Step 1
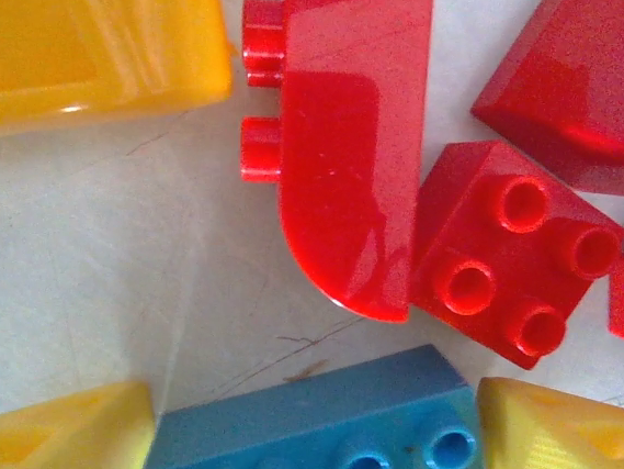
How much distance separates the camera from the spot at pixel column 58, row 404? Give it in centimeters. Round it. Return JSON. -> {"value_cm": 8}
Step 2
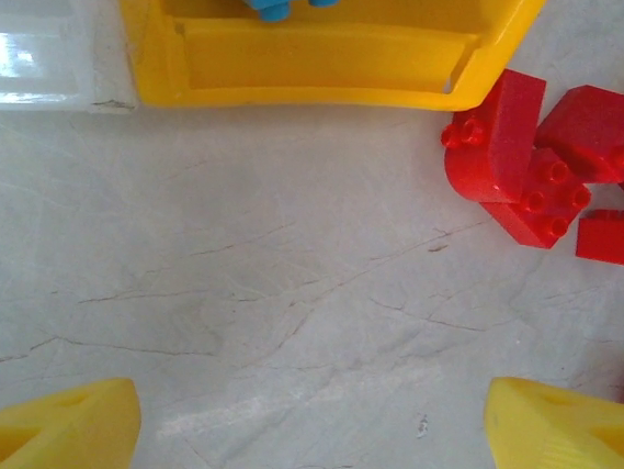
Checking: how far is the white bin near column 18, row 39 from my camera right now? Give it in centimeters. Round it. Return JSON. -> {"value_cm": 11}
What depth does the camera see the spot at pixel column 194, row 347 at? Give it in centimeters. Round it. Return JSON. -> {"value_cm": 17}
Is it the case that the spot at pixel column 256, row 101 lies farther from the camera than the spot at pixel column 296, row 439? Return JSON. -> {"value": false}
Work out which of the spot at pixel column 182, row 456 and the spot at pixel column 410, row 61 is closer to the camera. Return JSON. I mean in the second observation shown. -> {"value": "spot at pixel column 410, row 61"}
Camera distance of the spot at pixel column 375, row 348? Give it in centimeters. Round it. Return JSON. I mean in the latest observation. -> {"value_cm": 19}
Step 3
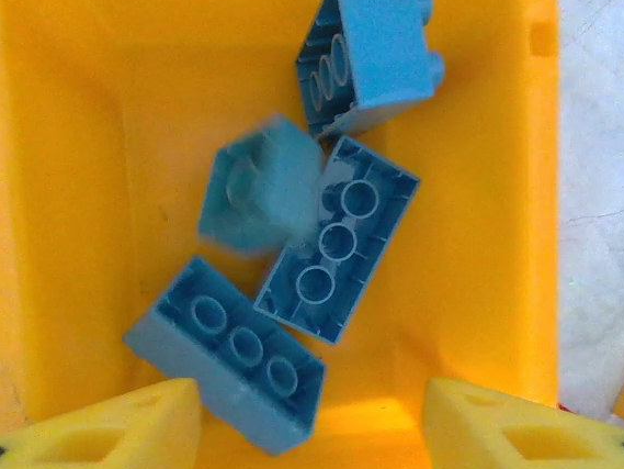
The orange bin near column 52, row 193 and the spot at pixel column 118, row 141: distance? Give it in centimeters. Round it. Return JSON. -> {"value_cm": 5}
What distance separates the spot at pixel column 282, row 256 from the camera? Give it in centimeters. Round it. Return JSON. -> {"value_cm": 14}
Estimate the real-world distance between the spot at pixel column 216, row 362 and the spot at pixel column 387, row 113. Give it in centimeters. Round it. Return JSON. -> {"value_cm": 8}
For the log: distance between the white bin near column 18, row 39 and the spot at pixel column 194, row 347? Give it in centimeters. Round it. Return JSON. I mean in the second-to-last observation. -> {"value_cm": 12}
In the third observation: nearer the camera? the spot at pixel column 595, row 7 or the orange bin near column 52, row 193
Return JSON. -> {"value": "orange bin near column 52, row 193"}
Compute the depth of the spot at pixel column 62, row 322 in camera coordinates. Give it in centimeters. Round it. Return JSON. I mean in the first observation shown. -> {"value_cm": 9}
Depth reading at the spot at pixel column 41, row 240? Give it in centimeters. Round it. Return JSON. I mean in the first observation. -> {"value_cm": 8}
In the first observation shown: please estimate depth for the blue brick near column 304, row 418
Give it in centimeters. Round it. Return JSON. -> {"value_cm": 8}
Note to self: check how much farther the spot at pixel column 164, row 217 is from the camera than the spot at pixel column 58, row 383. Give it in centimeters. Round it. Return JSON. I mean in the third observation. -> {"value_cm": 6}
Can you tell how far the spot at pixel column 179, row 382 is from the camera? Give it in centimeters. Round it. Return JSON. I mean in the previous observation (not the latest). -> {"value_cm": 17}
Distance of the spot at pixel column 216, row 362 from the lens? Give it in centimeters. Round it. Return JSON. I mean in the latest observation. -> {"value_cm": 12}
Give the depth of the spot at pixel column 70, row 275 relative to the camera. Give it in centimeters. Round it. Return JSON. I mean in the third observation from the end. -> {"value_cm": 9}
